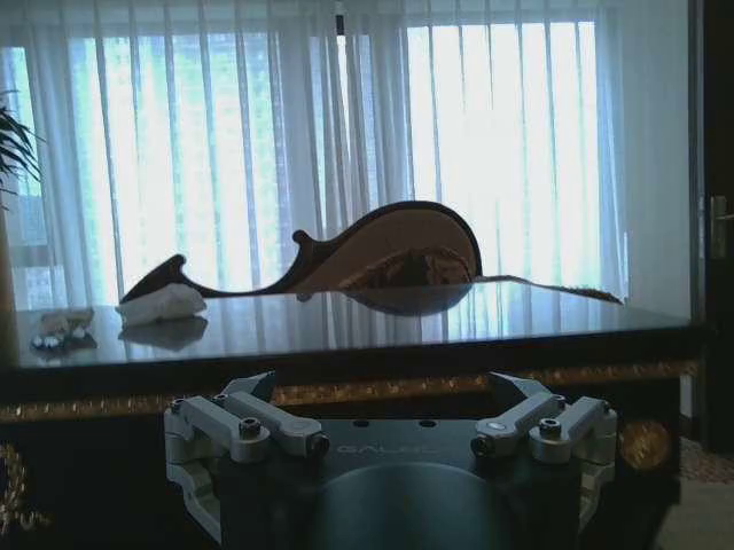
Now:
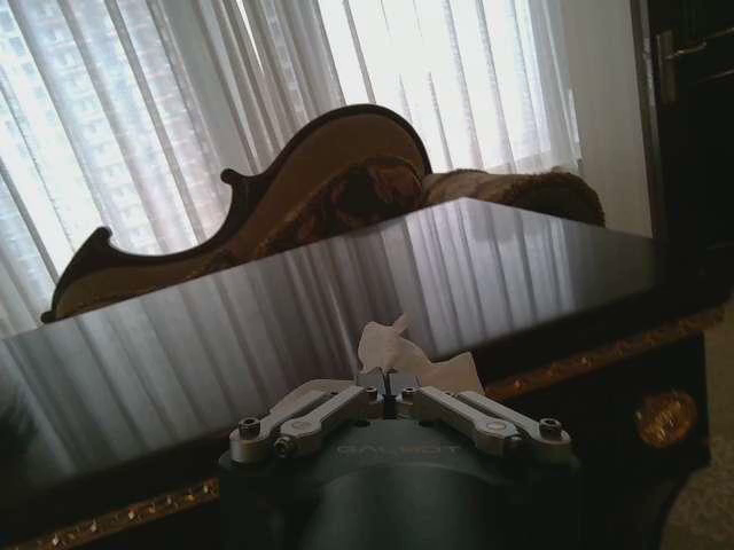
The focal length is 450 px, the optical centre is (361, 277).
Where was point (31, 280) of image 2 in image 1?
[102, 290]
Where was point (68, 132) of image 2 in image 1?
[175, 173]
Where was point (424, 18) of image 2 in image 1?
[501, 146]
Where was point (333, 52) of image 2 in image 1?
[414, 156]
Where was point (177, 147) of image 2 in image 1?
[259, 205]
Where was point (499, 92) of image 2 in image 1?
[558, 221]
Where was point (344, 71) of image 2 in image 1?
[420, 174]
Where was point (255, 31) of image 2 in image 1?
[352, 126]
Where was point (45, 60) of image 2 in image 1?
[177, 115]
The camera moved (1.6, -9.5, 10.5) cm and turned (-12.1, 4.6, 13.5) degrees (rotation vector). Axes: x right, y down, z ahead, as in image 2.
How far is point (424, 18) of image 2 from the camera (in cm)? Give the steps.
In image 1: (501, 146)
Lens distortion: small
Corrected for the turn = (501, 146) rotated by (12.1, -4.6, -13.5) degrees = (426, 11)
Shift in y = 11 - 18 = -7 px, too small to triangulate
Estimated depth ≈ 234.0 cm
